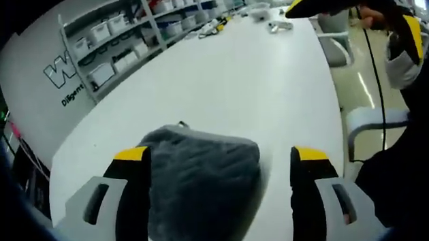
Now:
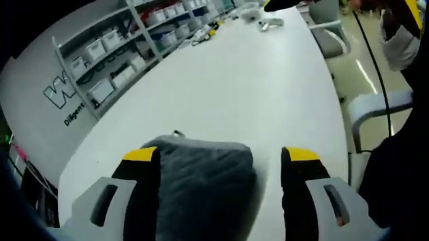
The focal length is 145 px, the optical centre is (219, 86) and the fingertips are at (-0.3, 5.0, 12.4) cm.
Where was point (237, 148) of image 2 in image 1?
[246, 143]
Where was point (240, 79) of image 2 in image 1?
[247, 77]
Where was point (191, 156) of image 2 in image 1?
[198, 147]
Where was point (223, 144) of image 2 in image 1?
[231, 138]
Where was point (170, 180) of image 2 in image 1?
[177, 170]
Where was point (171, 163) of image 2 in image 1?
[178, 153]
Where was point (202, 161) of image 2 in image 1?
[211, 153]
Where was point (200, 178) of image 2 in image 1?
[209, 169]
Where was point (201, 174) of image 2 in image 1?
[210, 166]
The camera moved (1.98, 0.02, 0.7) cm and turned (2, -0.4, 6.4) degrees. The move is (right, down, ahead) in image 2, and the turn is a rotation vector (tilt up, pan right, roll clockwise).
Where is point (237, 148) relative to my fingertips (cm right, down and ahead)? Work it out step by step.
Match in image 1: (246, 143)
Lens distortion: small
With the camera's turn undone = (246, 143) rotated by (-2, 0.4, -6.4) degrees = (254, 146)
Parallax in x = 254 - 237 = 17 px
Pixels from centre = 254 - 219 = 35 px
Depth = (focal length × move right - pixels from centre × move ahead) / parallax = (145 × 1.98 - 35 × 0.7) / 17 = (287.1 - 24.5) / 17 = 262.6 / 17 = 15.4 cm
Right of the camera ≈ 2.1 cm
Down from the camera ≈ 7.1 cm
From the fingertips = (right, down, depth) - fingertips = (2.1, 7.1, 15.4) - (-0.3, 5.0, 12.4) = (2.4, 2.1, 3.0) cm
Between the fingers? no
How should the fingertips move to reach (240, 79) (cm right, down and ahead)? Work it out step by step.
Match in image 1: (247, 77)
Lens distortion: small
With the camera's turn undone = (247, 77) rotated by (-2, 0.4, -6.4) degrees = (247, 79)
Parallax in x = 247 - 240 = 7 px, too small to triangulate
Depth by eye ≈ 35.3 cm
Right of the camera = (x - centre x) × depth / focal length = (240 - 219) × 35.3 / 145 = 5.1 cm
Down from the camera = (y - centre y) × depth / focal length = (79 - 86) × 35.3 / 145 = -1.7 cm
From the fingertips = (right, down, depth) - fingertips = (5.1, -1.7, 35.3) - (-0.3, 5.0, 12.4) = (5.4, -6.7, 22.9) cm
Between the fingers? no
